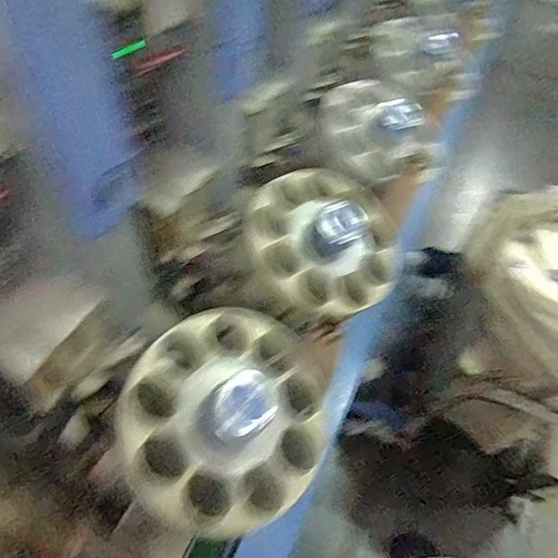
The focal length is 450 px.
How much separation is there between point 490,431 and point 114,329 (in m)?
1.056

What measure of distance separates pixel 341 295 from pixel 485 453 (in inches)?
34.94

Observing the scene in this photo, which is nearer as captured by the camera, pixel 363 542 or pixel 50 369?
pixel 50 369

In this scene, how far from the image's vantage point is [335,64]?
3.919 ft

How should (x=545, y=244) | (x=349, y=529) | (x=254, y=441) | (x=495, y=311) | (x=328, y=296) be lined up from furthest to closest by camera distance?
(x=349, y=529) > (x=545, y=244) > (x=495, y=311) > (x=328, y=296) > (x=254, y=441)

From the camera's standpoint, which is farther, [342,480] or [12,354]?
[342,480]

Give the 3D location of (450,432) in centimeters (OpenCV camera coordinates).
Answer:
(48.6, 43.8, 130.9)

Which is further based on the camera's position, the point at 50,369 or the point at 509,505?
the point at 509,505

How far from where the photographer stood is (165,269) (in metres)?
0.865

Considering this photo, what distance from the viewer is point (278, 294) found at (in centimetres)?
65.6

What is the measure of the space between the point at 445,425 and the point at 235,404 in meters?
0.987

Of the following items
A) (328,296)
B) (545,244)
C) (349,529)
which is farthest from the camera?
(349,529)

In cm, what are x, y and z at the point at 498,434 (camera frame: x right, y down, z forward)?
(59.3, 42.2, 125.0)

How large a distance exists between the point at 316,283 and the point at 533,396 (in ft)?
1.709

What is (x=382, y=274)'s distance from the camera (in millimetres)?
747

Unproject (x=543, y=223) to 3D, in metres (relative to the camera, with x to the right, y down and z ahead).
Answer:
(0.611, -0.129, 1.063)

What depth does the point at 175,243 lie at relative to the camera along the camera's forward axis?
0.854m

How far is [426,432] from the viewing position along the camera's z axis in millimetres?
1337

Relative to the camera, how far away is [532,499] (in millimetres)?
1248

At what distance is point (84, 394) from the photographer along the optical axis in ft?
2.469

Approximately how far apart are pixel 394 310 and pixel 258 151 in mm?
603

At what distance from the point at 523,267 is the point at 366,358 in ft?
1.553

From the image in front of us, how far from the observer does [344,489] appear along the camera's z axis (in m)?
1.241
